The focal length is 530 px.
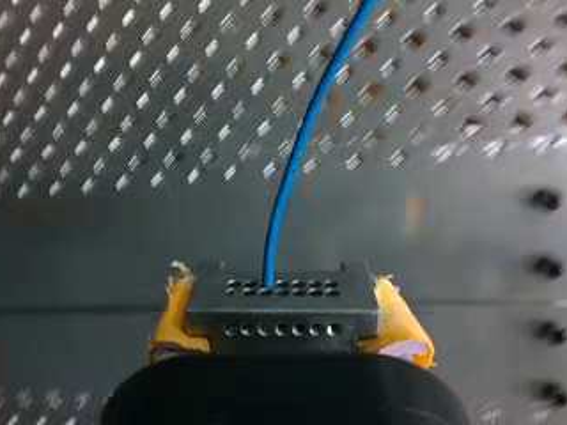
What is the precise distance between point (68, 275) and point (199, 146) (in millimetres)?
107

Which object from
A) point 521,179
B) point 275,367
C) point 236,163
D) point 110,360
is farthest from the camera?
point 110,360

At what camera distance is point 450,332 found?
0.249m

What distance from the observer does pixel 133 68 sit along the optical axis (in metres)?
0.264

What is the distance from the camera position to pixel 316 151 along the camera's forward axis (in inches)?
9.86

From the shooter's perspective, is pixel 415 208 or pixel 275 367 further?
pixel 415 208

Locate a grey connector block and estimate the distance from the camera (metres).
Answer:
(282, 294), 0.123 metres

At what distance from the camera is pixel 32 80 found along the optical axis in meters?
0.278

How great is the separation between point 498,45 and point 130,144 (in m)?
0.177

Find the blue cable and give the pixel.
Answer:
[298,160]

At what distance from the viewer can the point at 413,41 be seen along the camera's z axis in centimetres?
23.4

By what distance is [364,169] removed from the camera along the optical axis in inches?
9.70

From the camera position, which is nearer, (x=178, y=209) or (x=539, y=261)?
(x=539, y=261)

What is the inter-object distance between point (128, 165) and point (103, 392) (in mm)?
130

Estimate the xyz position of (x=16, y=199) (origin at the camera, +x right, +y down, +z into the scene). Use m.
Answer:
(-0.147, -0.007, 0.292)

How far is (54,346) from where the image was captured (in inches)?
11.88

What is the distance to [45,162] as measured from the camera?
28.4 cm

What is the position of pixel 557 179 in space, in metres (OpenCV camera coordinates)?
(0.115, -0.014, 0.229)

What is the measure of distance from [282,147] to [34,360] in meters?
0.193
